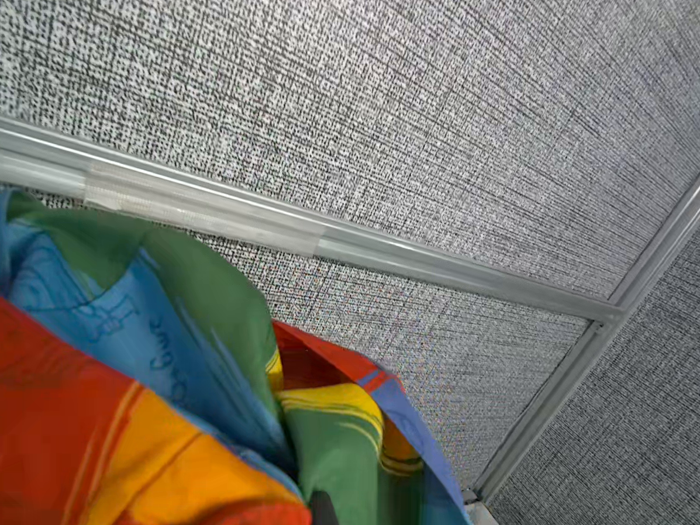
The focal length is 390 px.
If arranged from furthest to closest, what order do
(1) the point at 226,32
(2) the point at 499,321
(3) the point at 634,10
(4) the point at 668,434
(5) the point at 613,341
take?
(5) the point at 613,341 > (4) the point at 668,434 > (2) the point at 499,321 > (3) the point at 634,10 > (1) the point at 226,32

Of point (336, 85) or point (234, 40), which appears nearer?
point (234, 40)

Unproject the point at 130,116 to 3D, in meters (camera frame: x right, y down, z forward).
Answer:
(-0.159, -0.098, 0.269)

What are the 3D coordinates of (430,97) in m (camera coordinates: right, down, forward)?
(0.072, -0.146, 0.399)

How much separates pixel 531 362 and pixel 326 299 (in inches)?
20.54

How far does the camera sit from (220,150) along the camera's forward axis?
315 millimetres

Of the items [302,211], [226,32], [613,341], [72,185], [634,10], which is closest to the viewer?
[72,185]

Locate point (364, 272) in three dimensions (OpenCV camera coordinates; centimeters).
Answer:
(1.3, 1.2, 46.7)

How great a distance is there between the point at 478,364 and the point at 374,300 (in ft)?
0.99

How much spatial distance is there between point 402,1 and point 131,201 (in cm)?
26.4

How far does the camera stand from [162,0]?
25.2 centimetres

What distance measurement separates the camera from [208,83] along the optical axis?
0.948 feet

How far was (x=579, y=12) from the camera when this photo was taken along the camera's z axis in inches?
17.74

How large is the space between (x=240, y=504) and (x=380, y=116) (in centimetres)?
35.7

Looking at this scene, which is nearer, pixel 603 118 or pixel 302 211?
pixel 302 211

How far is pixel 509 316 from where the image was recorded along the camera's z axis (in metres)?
0.68

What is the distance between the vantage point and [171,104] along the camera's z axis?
281 mm

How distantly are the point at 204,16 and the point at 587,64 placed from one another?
426 millimetres

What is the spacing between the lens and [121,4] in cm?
24.1

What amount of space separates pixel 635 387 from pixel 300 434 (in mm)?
895

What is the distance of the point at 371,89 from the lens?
362 mm

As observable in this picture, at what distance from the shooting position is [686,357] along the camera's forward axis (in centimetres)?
75.2

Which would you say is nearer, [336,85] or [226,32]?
[226,32]
